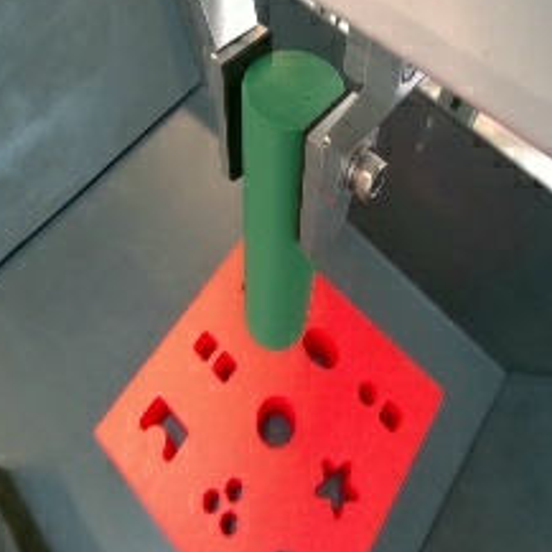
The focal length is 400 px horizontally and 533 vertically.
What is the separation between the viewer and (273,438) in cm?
39.3

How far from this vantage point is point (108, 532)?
36.8cm

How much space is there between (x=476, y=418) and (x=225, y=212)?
0.332 metres

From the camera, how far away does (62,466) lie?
1.270 ft

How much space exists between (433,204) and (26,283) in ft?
1.517

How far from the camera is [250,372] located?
376 millimetres

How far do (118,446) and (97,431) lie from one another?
2.2 centimetres

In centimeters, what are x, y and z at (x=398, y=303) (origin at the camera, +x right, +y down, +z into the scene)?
(14.0, 2.4, 46.1)

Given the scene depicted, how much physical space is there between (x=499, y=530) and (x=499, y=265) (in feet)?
0.575

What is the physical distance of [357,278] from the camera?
0.472 metres

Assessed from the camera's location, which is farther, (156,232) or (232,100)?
(156,232)

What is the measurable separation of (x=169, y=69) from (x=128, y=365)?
318 millimetres

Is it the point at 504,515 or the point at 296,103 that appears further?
the point at 504,515

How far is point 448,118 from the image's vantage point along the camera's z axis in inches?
14.29

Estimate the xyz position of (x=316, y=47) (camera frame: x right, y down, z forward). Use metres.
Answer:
(0.044, -0.187, 0.429)

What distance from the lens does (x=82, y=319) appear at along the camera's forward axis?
443 mm

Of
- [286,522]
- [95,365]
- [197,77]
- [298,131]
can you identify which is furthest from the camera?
[197,77]

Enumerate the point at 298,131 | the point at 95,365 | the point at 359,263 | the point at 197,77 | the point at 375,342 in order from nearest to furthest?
1. the point at 298,131
2. the point at 375,342
3. the point at 95,365
4. the point at 359,263
5. the point at 197,77

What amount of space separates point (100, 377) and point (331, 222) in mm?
365

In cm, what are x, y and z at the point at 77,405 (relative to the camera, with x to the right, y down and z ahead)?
(-20.8, 10.2, 40.8)

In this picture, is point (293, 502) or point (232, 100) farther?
point (293, 502)

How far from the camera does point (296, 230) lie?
147mm

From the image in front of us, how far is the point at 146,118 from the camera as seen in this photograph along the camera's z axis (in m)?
0.539
